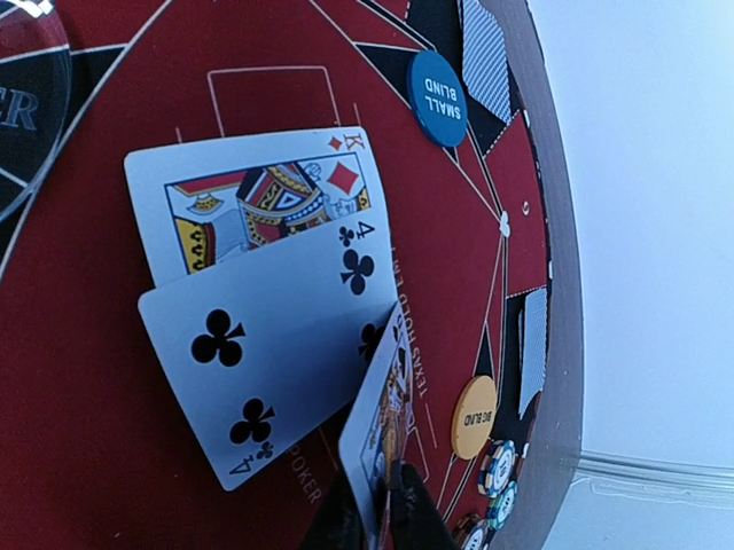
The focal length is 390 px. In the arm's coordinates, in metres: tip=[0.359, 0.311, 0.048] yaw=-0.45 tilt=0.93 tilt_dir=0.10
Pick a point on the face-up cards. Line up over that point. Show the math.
Face-up cards: at (264, 344)
Where the gripper would land: (301, 446)
Offset right in the picture ≈ -0.013 m
Offset up in the picture ≈ 0.036 m
Picture right, in the arm's axes = (cos(yaw), sin(yaw)) = (cos(-0.45), sin(-0.45)) = (0.900, -0.435)
Picture up, in the arm's axes = (-sin(yaw), cos(yaw)) = (0.435, 0.900)
Move = offset right * picture right + offset up * picture up = -0.013 * (0.900, -0.435) + 0.036 * (0.435, 0.900) = (0.004, 0.038) m
Target = tip + move = (0.359, 0.311) + (0.004, 0.038) = (0.363, 0.349) m
Length of the move = sqrt(0.004^2 + 0.038^2) = 0.038 m
Lined up to begin with (within 0.02 m)? 0.038 >= 0.02, so no
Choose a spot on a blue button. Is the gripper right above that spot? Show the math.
Blue button: at (438, 96)
Where the gripper would land: (301, 446)
Offset right in the picture ≈ 0.076 m
Offset up in the picture ≈ 0.137 m
Picture right, in the arm's axes = (cos(yaw), sin(yaw)) = (cos(-0.45), sin(-0.45)) = (0.900, -0.435)
Picture up, in the arm's axes = (-sin(yaw), cos(yaw)) = (0.435, 0.900)
Move = offset right * picture right + offset up * picture up = 0.076 * (0.900, -0.435) + 0.137 * (0.435, 0.900) = (0.128, 0.090) m
Target = tip + move = (0.359, 0.311) + (0.128, 0.090) = (0.487, 0.401) m
Length of the move = sqrt(0.128^2 + 0.090^2) = 0.156 m
Lined up (within 0.02 m)? 0.156 >= 0.02, so no
